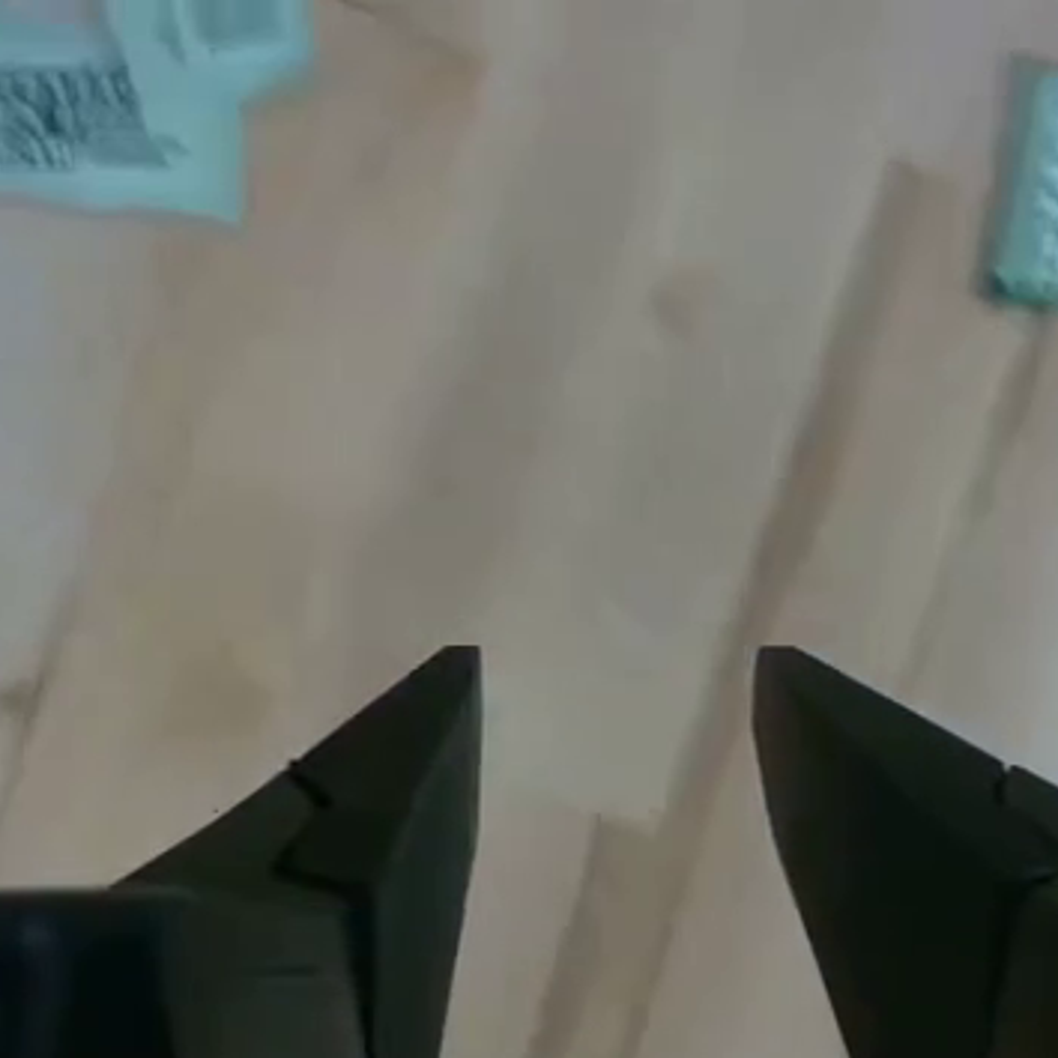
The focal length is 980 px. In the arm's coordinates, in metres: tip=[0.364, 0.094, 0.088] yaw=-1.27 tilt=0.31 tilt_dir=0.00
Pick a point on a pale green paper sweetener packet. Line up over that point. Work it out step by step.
Pale green paper sweetener packet: at (31, 121)
Going straight down, the gripper lands at: (549, 597)
Error right in the picture ≈ -0.100 m
Error up in the picture ≈ 0.093 m
Picture right, in the arm's axes = (cos(yaw), sin(yaw)) = (cos(-1.27), sin(-1.27)) = (0.296, -0.955)
Picture up, in the arm's axes = (-sin(yaw), cos(yaw)) = (0.955, 0.296)
Move = error right × picture right + error up × picture up = -0.100 × (0.296, -0.955) + 0.093 × (0.955, 0.296) = (0.059, 0.123) m
Goal = tip + move = (0.364, 0.094) + (0.059, 0.123) = (0.423, 0.217) m
Distance to move = √(0.059² + 0.123²) = 0.136 m
Lined up before the move (within 0.02 m)? 0.136 ≥ 0.02, so no
